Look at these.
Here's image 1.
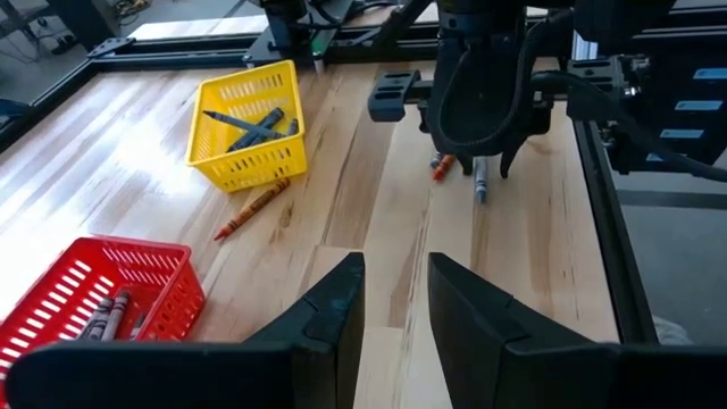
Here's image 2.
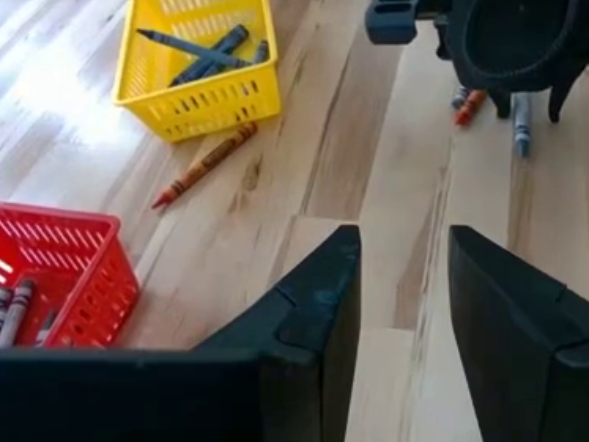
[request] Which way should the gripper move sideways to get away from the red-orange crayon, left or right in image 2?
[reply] right
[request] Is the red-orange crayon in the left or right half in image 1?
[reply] left
